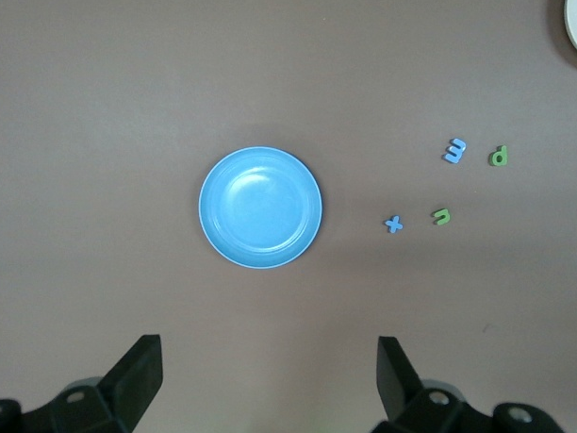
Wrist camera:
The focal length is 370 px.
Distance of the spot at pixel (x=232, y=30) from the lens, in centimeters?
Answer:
57.3cm
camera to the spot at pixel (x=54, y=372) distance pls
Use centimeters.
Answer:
66.1cm
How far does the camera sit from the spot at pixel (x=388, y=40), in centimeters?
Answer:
57.6cm
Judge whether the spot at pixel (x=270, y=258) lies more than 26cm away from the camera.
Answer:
yes
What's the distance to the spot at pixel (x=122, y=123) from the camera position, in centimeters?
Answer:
59.4cm
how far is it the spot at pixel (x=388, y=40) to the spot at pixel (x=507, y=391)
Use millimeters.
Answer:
663mm
